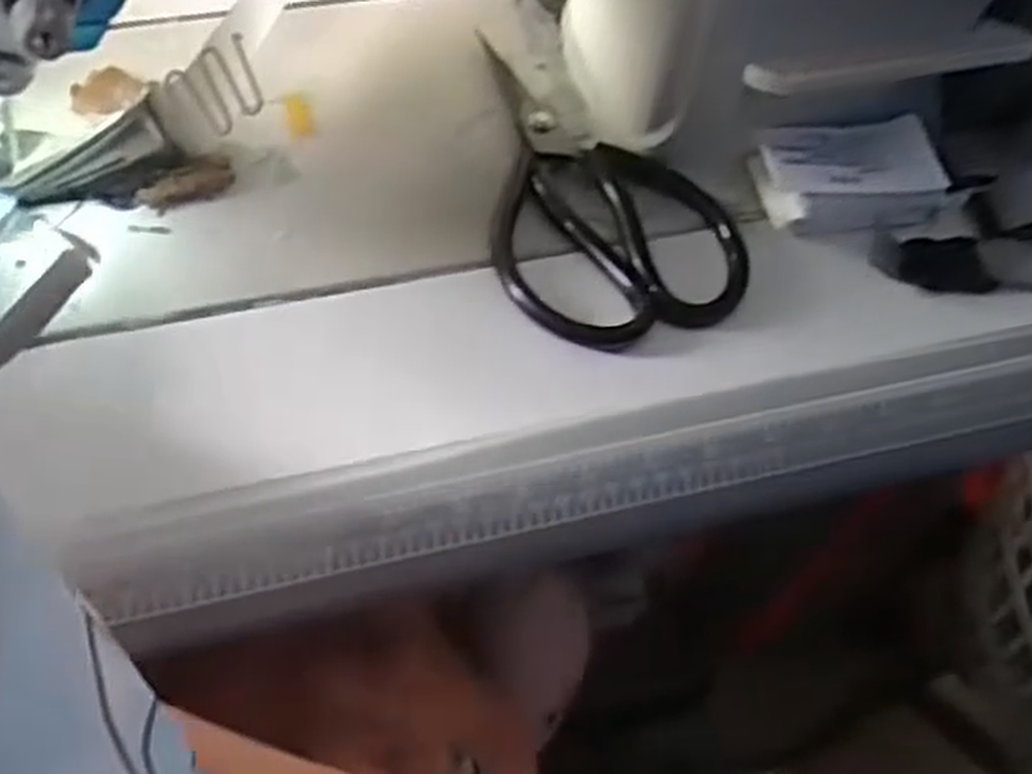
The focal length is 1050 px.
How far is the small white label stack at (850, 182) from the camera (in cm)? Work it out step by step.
Opposite edges: (755, 187), (943, 167)
Actual size ≈ 8.1 cm
Size in the image = √((943 − 755)² + (187 − 167)²) = 189 px
Distance from the camera = focal length × actual size / size in the image = 1050 × 8.1 / 189 = 45.0 cm
